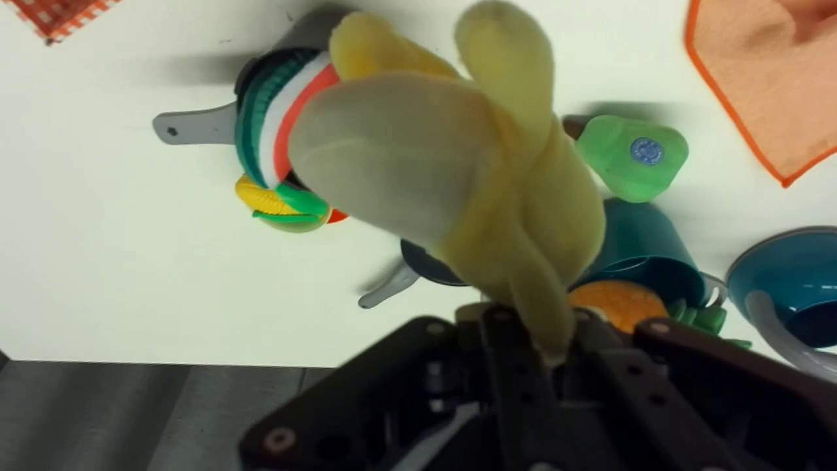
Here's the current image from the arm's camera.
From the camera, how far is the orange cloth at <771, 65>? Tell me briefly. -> 35.3 centimeters or so.
